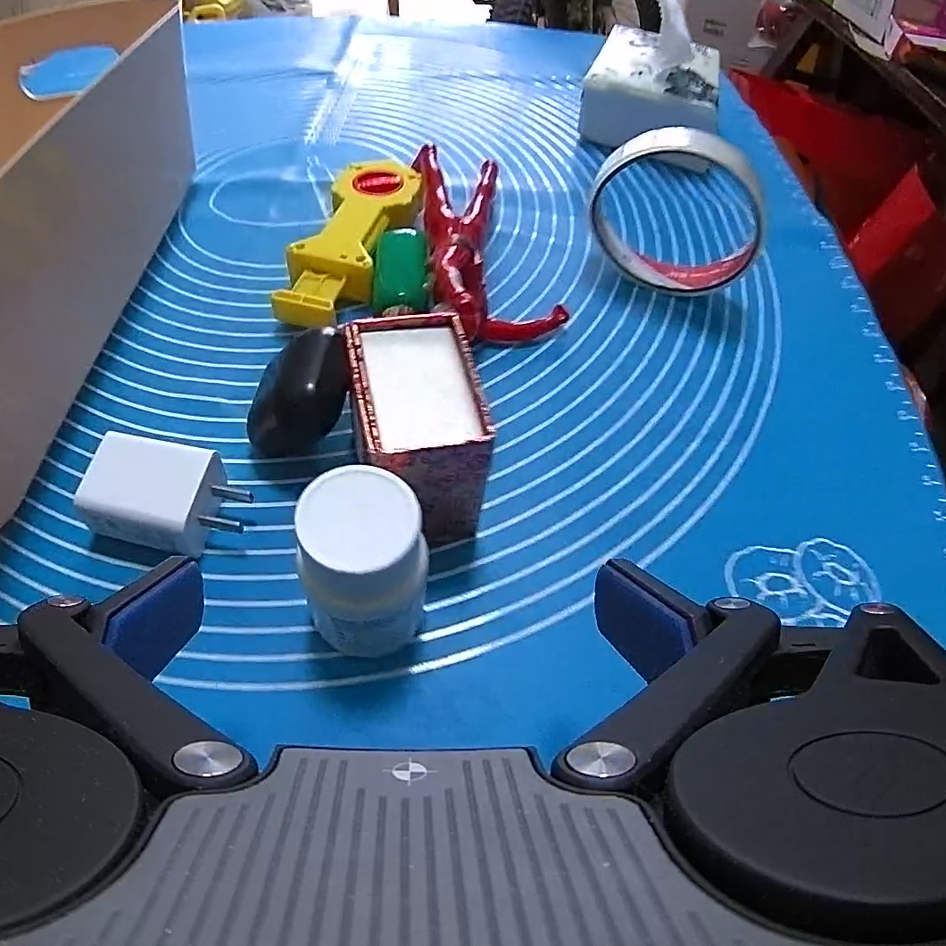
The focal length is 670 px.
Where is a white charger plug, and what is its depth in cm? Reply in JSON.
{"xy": [148, 504], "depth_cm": 21.0}
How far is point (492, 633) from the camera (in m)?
0.207
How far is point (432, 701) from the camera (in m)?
0.193
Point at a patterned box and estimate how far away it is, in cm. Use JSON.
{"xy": [421, 410], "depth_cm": 19.3}
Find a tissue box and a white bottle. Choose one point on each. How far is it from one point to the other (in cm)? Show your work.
Tissue box: pixel (649, 84), depth ~ 36.3 cm
White bottle: pixel (361, 558), depth ~ 15.9 cm
Difference in the image plane ~ 29.1 cm
Depth difference = 36.3 - 15.9 = 20.4 cm
Straight-line distance = sqrt(difference in the image plane**2 + depth difference**2) = sqrt(29.1**2 + 20.4**2) = 35.5 cm
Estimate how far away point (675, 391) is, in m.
0.272
